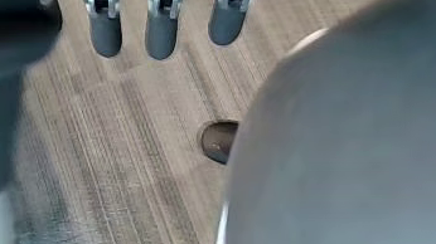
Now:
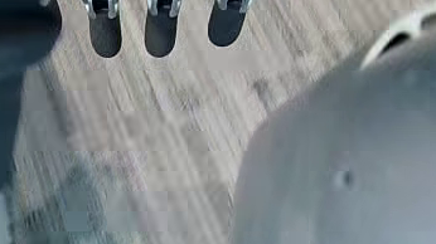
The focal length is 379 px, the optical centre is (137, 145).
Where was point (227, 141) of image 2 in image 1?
[159, 96]
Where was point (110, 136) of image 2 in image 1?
[59, 93]
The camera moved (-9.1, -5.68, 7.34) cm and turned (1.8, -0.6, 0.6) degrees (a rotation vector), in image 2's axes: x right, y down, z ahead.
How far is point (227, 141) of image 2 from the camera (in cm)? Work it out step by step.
In image 1: (159, 96)
Lens distortion: small
With the camera's turn undone = (159, 96) rotated by (-1.8, 0.6, -0.6) degrees = (162, 108)
Shift in x = 162 - 227 = -65 px
Pixels from centre = 162 - 137 = 25 px
Depth = (focal length * move right - pixels from centre * move ahead) / shift = (379 * (-9.1) - 25 * 7.34) / (-65) = (-3448.9 - 183.5) / (-65) = -3632.4 / (-65) = 55.9 cm
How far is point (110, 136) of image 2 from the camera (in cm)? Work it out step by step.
In image 1: (59, 93)
Lens distortion: small
With the camera's turn undone = (59, 93) rotated by (-1.8, 0.6, -0.6) degrees = (63, 106)
Shift in x = 63 - 110 = -47 px
Pixels from centre = 63 - 137 = -74 px
Depth = (focal length * move right - pixels from centre * move ahead) / shift = (379 * (-9.1) - (-74) * 7.34) / (-47) = (-3448.9 - (-543.16)) / (-47) = -2905.74 / (-47) = 61.8 cm
